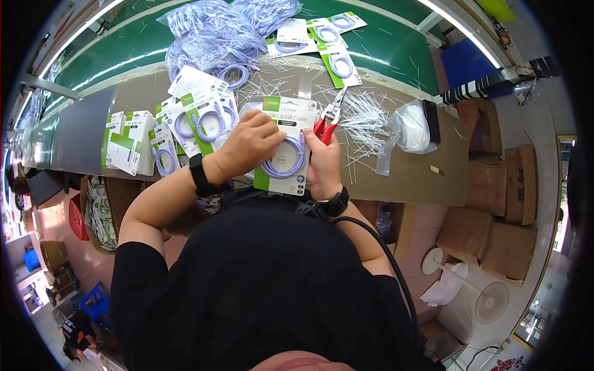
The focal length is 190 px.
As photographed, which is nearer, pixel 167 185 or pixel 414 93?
pixel 167 185

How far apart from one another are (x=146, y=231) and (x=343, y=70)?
2.168 feet

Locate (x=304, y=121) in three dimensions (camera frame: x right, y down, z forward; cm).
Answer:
(2.3, -12.4, 33.1)

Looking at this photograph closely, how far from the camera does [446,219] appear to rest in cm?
133.2

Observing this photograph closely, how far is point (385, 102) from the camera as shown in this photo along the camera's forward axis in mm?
541

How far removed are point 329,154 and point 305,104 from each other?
10.6cm

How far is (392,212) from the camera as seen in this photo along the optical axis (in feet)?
3.60

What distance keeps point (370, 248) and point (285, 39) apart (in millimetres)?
624

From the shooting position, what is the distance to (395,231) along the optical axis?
106.4cm

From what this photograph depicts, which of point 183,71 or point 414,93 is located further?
point 414,93

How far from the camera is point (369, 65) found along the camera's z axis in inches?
21.15

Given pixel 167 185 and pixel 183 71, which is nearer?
pixel 167 185

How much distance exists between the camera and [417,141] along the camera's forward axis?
53.8 cm

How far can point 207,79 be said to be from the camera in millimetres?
425

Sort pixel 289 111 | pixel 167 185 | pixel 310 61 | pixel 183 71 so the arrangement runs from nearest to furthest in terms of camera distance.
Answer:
pixel 167 185
pixel 289 111
pixel 183 71
pixel 310 61

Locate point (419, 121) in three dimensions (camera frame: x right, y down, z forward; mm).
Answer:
(447, -237, 523)

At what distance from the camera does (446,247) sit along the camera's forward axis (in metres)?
1.31

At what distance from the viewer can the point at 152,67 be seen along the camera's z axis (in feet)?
1.48

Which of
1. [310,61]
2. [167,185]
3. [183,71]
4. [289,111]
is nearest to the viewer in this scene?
[167,185]

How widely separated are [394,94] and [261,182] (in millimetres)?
563

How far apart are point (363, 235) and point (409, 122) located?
1.315 feet

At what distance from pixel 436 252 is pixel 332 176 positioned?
1.83m

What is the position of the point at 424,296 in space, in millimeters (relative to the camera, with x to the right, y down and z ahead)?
(1472, 1194, 1460)
